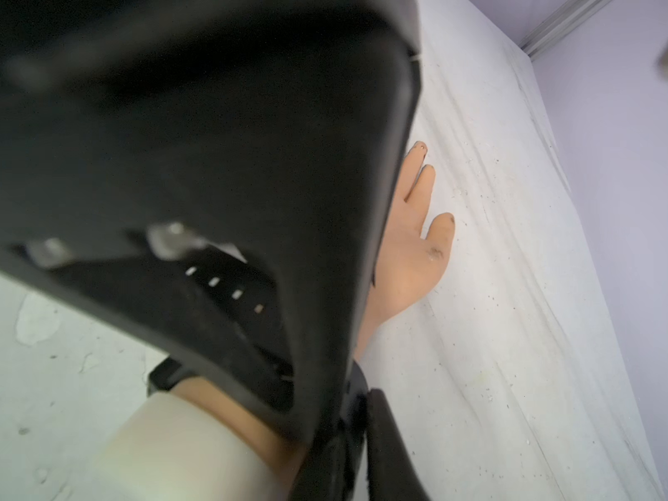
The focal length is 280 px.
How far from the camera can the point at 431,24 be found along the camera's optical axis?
13.52 inches

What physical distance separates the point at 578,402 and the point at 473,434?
17.7cm

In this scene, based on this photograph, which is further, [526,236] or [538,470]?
[526,236]

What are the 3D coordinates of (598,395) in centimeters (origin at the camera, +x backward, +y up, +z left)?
(-30.5, -15.7, -30.8)

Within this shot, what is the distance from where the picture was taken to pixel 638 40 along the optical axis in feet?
1.338

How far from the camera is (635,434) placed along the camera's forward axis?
32.3cm

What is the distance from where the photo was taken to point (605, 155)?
42.7cm

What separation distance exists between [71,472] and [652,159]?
0.656 m

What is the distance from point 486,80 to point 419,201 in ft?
1.001

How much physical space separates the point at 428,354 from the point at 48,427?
19.0 cm

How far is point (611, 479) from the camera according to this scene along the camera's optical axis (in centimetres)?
27.0

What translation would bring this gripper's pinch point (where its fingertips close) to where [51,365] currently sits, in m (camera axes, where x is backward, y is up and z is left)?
(-0.014, 0.010, 0.110)

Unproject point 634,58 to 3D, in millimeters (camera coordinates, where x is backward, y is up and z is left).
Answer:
(-409, 288, -485)

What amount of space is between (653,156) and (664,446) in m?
0.371

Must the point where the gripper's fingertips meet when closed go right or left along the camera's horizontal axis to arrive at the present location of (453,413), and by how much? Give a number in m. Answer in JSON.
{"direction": "right", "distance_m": 0.077}

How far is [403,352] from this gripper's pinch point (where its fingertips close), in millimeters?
100

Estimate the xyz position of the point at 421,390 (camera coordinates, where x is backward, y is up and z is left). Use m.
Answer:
(-0.186, -0.087, -0.059)

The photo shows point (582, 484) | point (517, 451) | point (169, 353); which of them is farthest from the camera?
point (582, 484)

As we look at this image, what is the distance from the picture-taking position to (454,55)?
1.158 feet

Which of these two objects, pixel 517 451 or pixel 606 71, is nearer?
pixel 517 451

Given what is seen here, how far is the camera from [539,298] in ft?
0.970

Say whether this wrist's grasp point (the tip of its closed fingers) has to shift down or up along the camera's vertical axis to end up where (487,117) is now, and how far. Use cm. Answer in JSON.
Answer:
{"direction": "up", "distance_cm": 21.3}

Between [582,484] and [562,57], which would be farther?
[562,57]

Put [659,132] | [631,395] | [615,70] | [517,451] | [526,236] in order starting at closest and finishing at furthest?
[517,451] < [526,236] < [631,395] < [659,132] < [615,70]

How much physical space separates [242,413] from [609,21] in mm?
748

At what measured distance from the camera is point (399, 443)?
2.75 inches

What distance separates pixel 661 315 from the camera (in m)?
0.351
